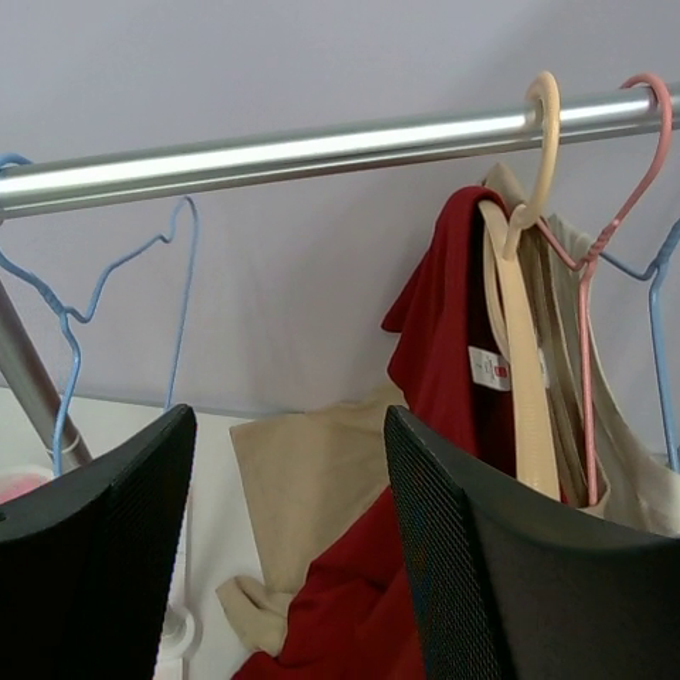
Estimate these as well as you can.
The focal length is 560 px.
- claw tip to the red fabric t-shirt near (x=350, y=615) distance: 16.2 inches
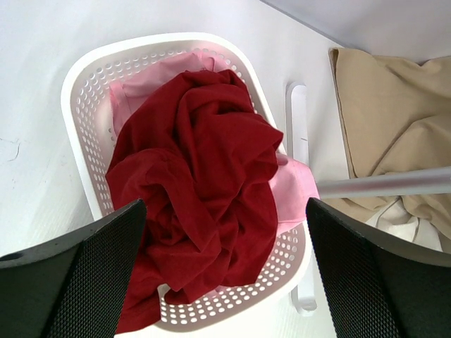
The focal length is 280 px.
- claw tip to the red garment near (x=194, y=154) distance: 6.0 inches
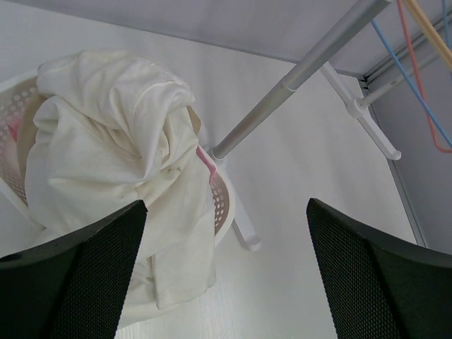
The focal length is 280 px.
- claw tip to the perforated basket near (x=16, y=90) distance: 15.2 inches
